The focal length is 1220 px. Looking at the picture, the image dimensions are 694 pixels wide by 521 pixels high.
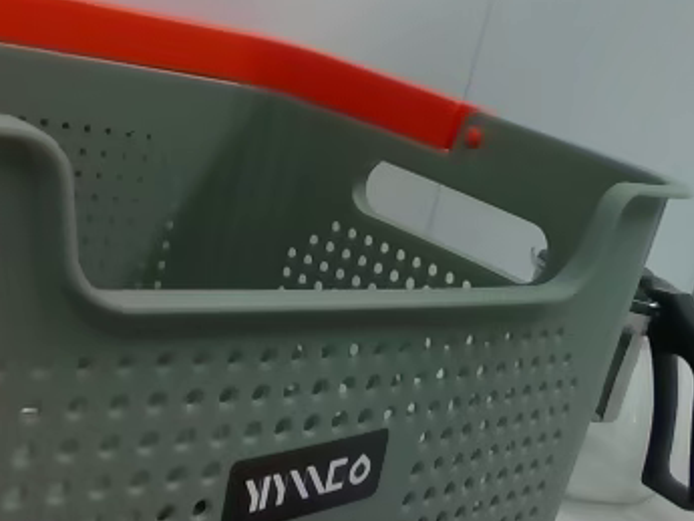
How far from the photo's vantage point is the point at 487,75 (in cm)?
74.7

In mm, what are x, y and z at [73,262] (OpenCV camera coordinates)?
(-56, 0, 256)

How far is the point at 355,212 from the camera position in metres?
0.575

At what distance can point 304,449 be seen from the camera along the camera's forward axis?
331 mm

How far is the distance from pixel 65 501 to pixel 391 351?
0.099 meters

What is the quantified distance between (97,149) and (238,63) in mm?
81

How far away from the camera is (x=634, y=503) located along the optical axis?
0.665 m

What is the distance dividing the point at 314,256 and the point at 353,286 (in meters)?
0.026

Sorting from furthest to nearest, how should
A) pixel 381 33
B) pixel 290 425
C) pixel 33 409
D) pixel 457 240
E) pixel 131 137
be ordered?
pixel 457 240, pixel 381 33, pixel 131 137, pixel 290 425, pixel 33 409

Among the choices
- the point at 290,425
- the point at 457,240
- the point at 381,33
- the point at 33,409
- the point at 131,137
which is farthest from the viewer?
the point at 457,240

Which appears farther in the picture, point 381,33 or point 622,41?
point 622,41

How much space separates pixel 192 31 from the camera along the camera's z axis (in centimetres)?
56.6

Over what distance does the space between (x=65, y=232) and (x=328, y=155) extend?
0.336 meters

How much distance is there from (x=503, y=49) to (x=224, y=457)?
491 millimetres

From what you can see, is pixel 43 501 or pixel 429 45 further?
pixel 429 45

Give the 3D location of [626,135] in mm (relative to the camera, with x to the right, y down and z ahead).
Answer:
(206, -92, 889)

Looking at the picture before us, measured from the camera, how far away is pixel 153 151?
573 millimetres

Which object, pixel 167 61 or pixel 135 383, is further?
pixel 167 61

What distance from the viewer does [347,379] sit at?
0.336 meters

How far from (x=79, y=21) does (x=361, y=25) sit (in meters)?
0.176

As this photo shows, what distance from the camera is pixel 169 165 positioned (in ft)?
1.904

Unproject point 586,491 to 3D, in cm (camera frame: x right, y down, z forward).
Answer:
(12.8, 12.4, 65.1)

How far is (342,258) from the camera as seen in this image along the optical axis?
1.896ft
